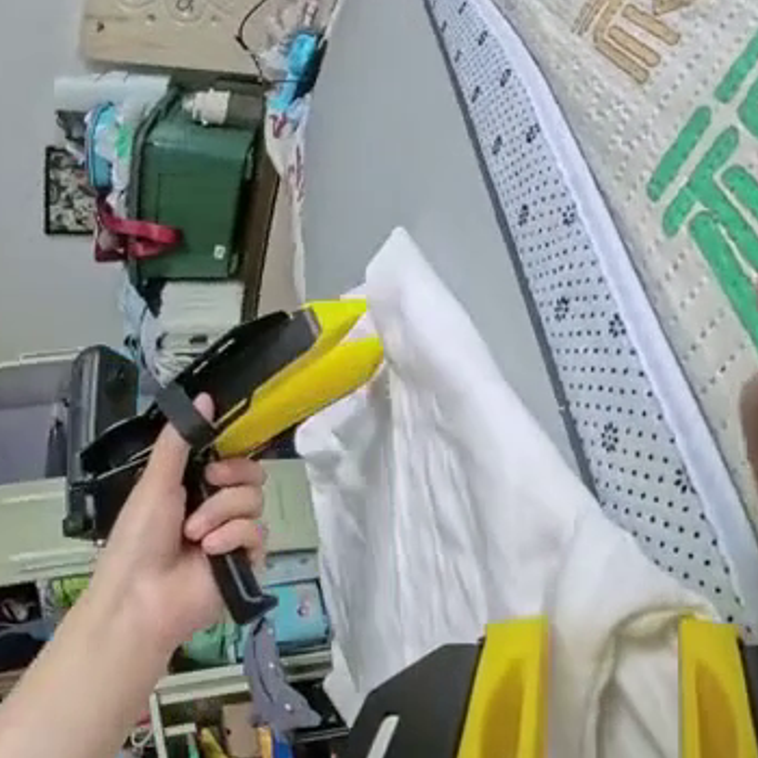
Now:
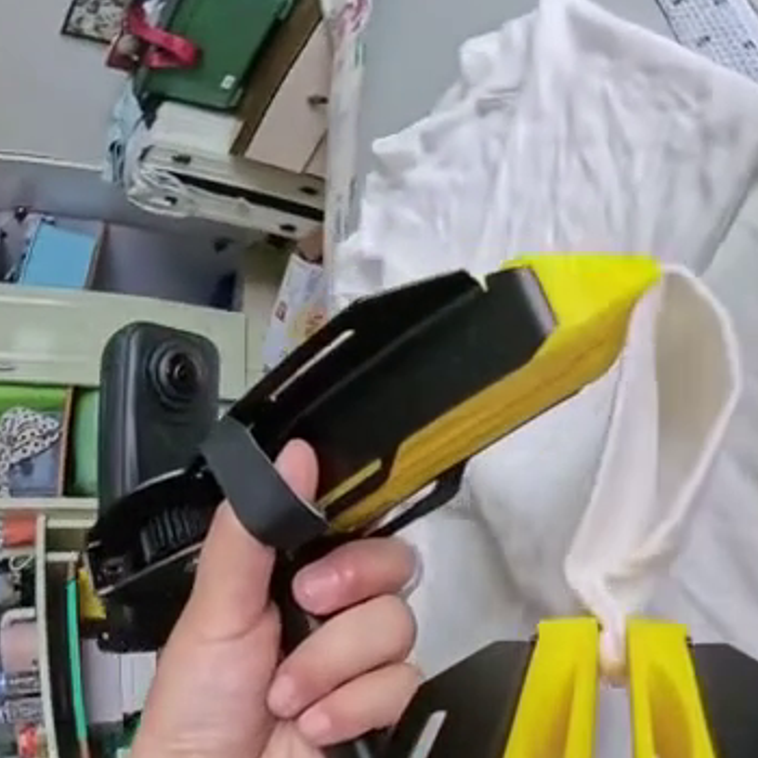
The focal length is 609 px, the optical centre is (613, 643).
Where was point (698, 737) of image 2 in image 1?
moved
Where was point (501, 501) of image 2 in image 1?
out of view
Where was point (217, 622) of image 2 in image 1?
moved
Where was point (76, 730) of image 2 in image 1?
out of view
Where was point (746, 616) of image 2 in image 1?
out of view
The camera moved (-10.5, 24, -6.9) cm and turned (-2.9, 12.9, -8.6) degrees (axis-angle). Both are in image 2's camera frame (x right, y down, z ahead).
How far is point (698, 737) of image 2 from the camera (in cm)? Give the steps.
Match in image 1: it moved, so can't triangulate
Depth by eye ≈ 9.1 cm
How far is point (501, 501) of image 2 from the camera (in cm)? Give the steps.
Match in image 1: out of view, so can't triangulate
Depth by eye ≈ 39.5 cm
